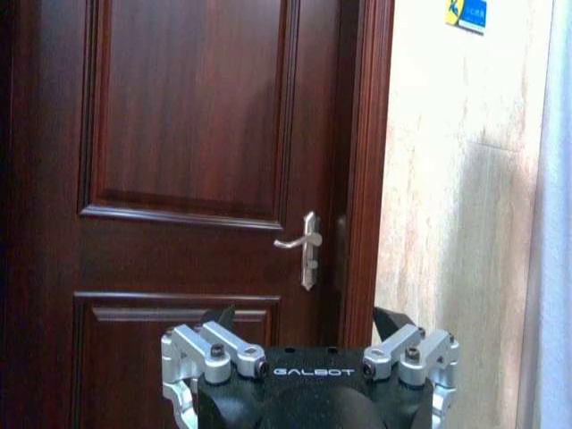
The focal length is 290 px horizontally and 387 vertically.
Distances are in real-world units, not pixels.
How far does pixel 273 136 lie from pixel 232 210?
0.164m

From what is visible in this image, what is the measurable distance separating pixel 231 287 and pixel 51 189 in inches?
15.50

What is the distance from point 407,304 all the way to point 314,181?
32.0 cm

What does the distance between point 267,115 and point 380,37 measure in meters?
0.283

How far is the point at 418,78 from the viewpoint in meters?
0.689

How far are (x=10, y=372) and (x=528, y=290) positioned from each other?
1.244m

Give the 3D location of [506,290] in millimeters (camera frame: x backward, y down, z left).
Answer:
(-785, 150, -589)

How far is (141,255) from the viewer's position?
62.6cm

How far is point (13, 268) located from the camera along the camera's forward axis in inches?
22.20

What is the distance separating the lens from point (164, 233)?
0.638 m

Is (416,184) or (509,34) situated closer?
(416,184)

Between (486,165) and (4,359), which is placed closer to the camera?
(4,359)

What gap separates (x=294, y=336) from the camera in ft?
2.387

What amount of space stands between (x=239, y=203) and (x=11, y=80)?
466mm

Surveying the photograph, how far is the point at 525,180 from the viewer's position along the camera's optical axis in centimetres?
79.1

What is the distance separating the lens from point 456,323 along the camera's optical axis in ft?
2.428

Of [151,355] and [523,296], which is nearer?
[151,355]

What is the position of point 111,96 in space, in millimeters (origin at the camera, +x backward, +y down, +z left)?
(-602, -189, 375)

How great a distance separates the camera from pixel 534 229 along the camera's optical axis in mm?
798

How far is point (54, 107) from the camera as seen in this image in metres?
0.574

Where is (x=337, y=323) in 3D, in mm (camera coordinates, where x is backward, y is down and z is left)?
(-672, 184, -109)
